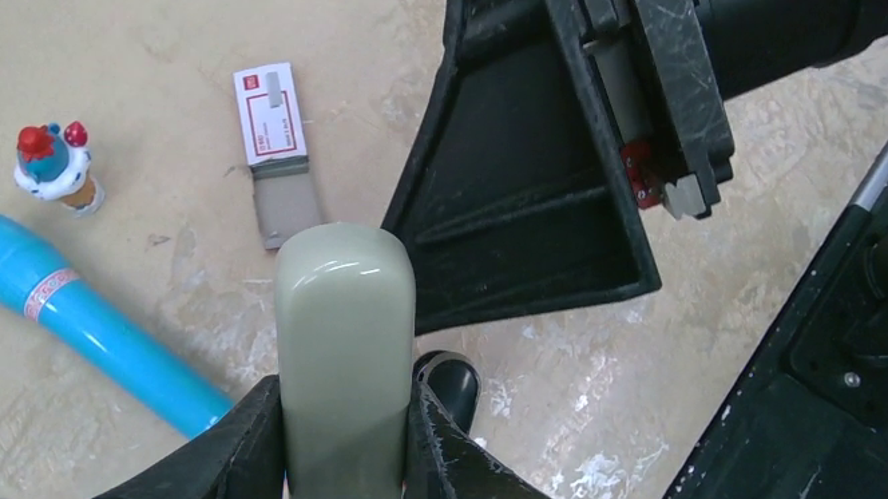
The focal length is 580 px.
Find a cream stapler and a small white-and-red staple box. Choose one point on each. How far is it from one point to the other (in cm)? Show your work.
Cream stapler: pixel (344, 372), depth: about 11.5 cm
Small white-and-red staple box: pixel (266, 111), depth: about 37.6 cm
Offset in the image plane: about 15.1 cm
Depth offset = 37.6 - 11.5 = 26.1 cm
Total distance = sqrt(offset in the image plane^2 + depth offset^2) = sqrt(15.1^2 + 26.1^2) = 30.2 cm
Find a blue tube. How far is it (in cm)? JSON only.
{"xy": [90, 321], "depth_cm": 32.2}
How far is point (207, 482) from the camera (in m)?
0.08
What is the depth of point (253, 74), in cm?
38.1
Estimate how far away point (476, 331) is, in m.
0.36
